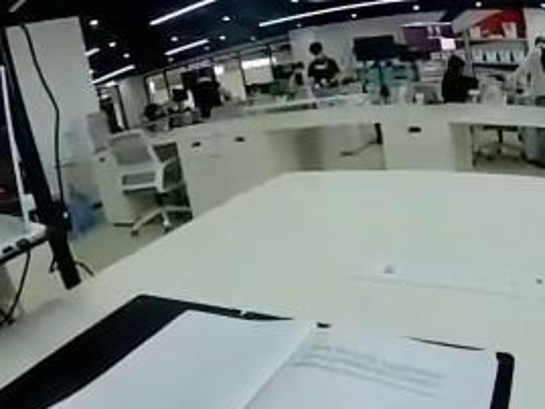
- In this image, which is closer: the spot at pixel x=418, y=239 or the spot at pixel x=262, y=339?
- The spot at pixel x=262, y=339.
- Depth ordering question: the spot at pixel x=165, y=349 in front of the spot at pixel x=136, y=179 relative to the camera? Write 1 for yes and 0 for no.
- 1
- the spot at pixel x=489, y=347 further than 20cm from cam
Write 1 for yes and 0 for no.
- 1
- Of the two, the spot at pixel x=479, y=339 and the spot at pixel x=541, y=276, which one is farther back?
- The spot at pixel x=541, y=276.
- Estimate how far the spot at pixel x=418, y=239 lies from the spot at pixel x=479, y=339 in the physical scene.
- About 27.4cm.
